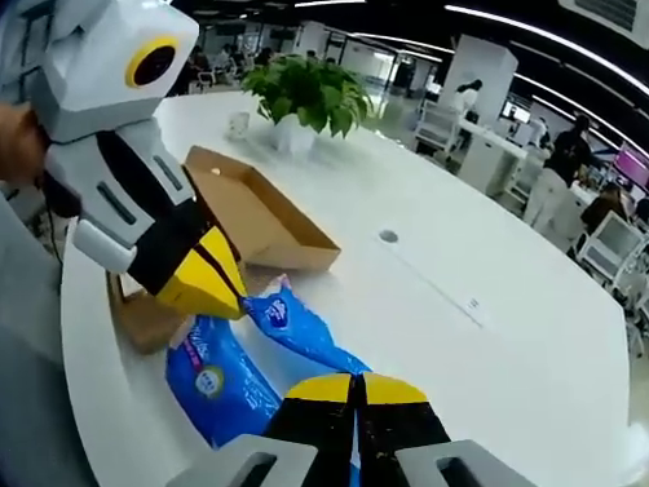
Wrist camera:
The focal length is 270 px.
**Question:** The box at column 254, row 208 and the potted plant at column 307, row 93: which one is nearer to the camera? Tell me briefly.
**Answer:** Closer: the box

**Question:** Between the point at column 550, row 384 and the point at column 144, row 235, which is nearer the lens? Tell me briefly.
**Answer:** Should be the point at column 144, row 235.

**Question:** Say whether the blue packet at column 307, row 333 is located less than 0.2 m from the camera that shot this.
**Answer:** Yes

